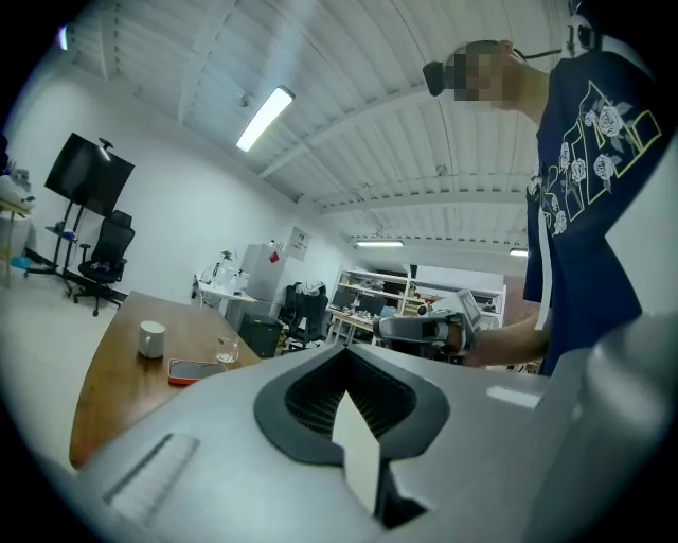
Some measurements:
Report the depth value at the spot at pixel (387, 242).
Answer: About 3.39 m
Which of these is closer to the viewer: the spot at pixel (222, 200) or the spot at pixel (391, 222)?
Answer: The spot at pixel (222, 200)
is the spot at pixel (264, 164) nearer to camera compared to the spot at pixel (379, 256)
Answer yes or no.
Answer: Yes
what depth is the spot at pixel (279, 198) at
Answer: About 2.94 m
The spot at pixel (379, 256) is how far from the spot at pixel (424, 141)?
Answer: About 3.55 m
Can you tell how far the spot at pixel (424, 141) is from the camera?
Answer: About 1.39 m
The spot at pixel (264, 164) is how far from the spot at pixel (279, 198)?
Answer: About 0.71 m
